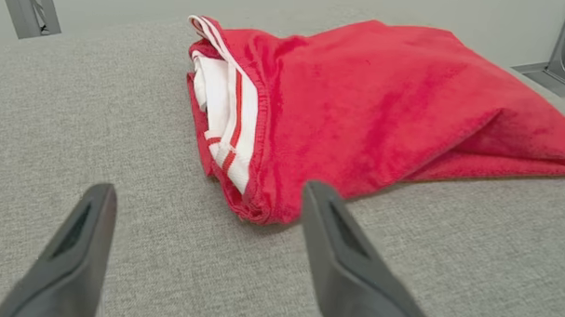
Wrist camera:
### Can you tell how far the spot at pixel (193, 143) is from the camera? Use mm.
261 mm

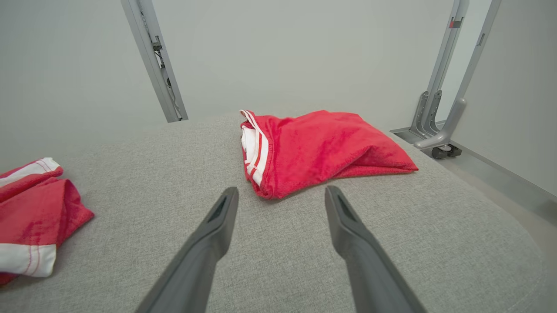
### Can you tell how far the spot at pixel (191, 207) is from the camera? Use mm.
225 mm

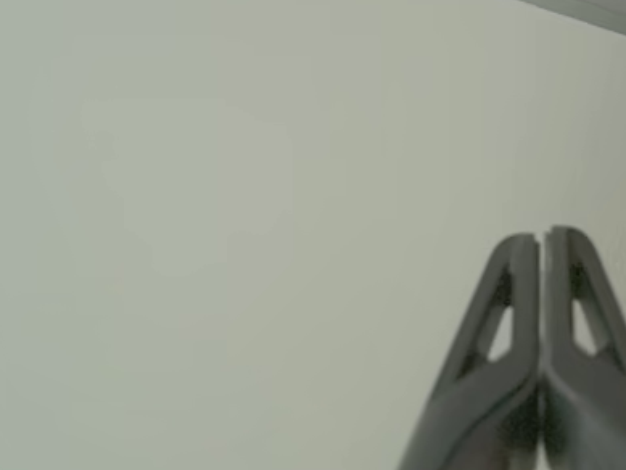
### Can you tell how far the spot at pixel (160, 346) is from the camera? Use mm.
977 mm

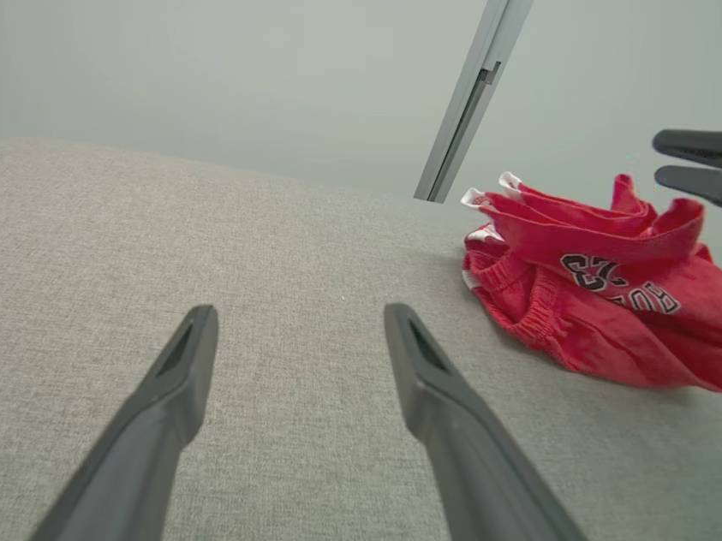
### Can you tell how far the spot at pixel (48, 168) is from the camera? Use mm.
342 mm

